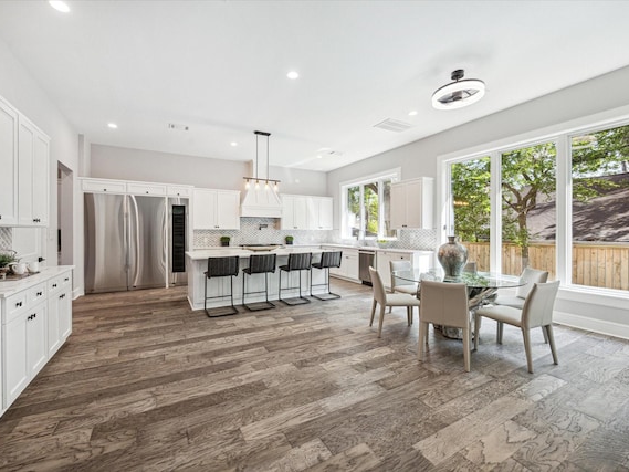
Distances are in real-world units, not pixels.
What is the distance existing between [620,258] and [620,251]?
8 cm

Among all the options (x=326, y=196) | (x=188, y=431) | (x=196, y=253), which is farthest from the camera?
(x=326, y=196)

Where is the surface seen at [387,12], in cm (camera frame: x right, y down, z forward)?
(60, -187, 243)

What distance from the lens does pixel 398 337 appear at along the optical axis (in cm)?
344

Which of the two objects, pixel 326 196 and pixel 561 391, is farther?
pixel 326 196

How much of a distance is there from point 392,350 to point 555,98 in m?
3.96

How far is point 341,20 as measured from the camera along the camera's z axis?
8.25ft

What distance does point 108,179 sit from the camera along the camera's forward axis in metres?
5.61

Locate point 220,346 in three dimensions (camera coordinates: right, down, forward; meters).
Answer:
(-1.03, 1.21, 3.11)

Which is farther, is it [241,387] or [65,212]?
[65,212]

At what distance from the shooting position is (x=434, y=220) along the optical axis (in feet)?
18.4

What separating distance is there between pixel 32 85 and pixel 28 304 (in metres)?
2.87

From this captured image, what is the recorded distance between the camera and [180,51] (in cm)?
291

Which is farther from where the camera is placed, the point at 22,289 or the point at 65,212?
the point at 65,212

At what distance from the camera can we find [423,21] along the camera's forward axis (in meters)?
2.54

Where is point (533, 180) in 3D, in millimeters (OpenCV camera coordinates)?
(3234, -818, 4398)

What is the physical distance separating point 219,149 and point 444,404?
6190 mm

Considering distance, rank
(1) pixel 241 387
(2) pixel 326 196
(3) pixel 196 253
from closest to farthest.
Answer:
1. (1) pixel 241 387
2. (3) pixel 196 253
3. (2) pixel 326 196

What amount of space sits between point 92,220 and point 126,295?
1.58m

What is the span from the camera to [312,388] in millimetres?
2334

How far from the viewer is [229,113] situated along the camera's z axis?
449 cm

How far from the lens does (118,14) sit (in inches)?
94.1

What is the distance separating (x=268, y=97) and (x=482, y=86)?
2.57 meters
